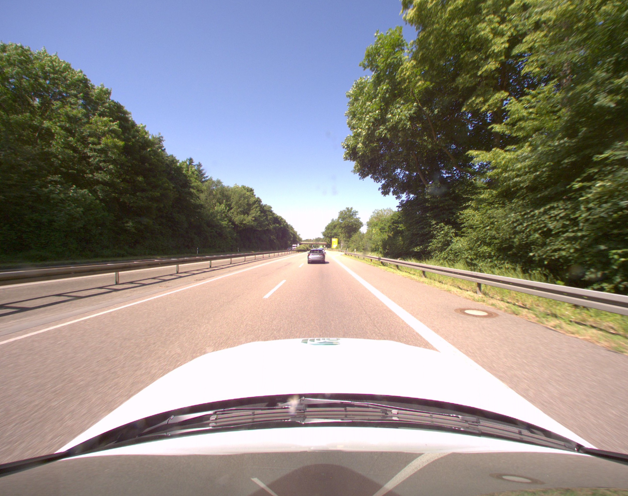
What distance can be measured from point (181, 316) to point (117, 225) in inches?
1204

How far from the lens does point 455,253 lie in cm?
1217

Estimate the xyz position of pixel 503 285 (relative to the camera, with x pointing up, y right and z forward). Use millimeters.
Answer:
(-944, 4909, 6152)

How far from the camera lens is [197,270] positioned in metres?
15.7

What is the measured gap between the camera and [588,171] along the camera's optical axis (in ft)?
17.8

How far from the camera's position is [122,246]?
2928 centimetres

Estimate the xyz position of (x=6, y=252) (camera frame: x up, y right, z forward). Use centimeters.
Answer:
(-36, -2306, 1838)

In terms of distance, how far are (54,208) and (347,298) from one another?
93.1ft

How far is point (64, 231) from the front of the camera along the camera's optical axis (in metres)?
22.4

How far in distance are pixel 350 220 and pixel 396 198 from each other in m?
45.0

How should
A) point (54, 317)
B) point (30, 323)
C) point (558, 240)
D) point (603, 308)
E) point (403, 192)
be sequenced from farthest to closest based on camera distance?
point (403, 192), point (558, 240), point (54, 317), point (30, 323), point (603, 308)

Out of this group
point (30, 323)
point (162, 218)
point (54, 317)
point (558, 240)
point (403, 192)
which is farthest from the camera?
point (162, 218)

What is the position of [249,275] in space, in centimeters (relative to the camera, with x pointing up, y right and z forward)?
(-156, -367, 1381)

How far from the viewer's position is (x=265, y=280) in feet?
38.5

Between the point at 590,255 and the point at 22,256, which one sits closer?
the point at 590,255

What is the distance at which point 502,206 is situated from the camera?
8695 millimetres

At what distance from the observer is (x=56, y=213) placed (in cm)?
2129

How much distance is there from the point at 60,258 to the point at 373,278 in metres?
27.1

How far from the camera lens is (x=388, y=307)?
6263 millimetres

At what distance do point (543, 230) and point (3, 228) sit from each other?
31937 mm

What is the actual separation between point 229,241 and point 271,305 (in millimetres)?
59839

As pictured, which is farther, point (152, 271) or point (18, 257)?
point (18, 257)

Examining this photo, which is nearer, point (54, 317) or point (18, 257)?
point (54, 317)
